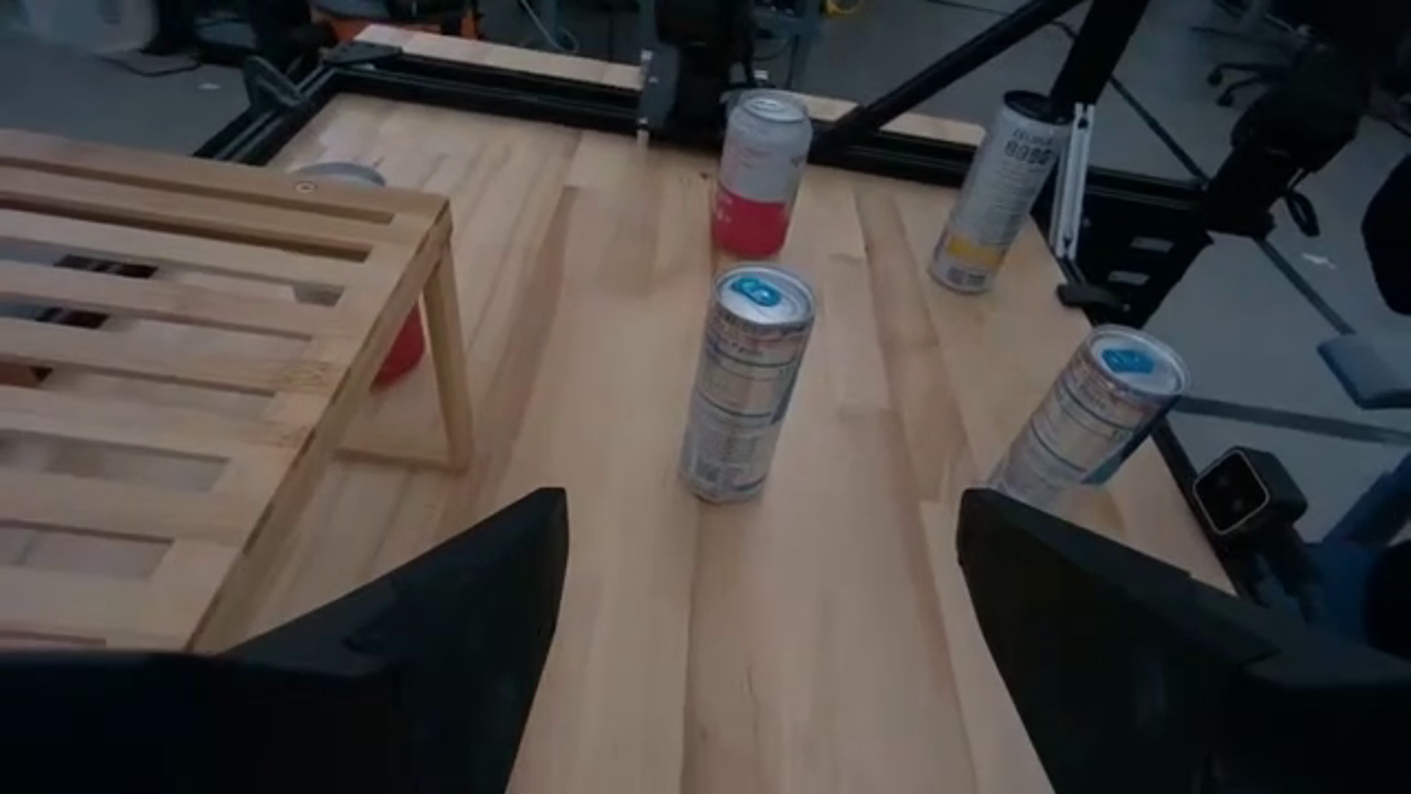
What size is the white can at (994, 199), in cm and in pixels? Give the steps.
Physical size ~ 16.2 cm
Opposite edges: (950, 288), (1045, 99)
Size in pixels = sqrt((1045 - 950)**2 + (288 - 99)**2) = 212 px
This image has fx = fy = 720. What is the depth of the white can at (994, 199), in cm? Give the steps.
Distance = focal length * physical size / size in pixels = 720 * 16.2 / 212 = 55.0 cm
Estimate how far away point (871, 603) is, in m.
0.393
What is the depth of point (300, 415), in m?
0.211
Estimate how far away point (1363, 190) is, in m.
3.513
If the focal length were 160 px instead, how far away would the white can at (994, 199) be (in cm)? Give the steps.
Distance = focal length * physical size / size in pixels = 160 * 16.2 / 212 = 12.2 cm
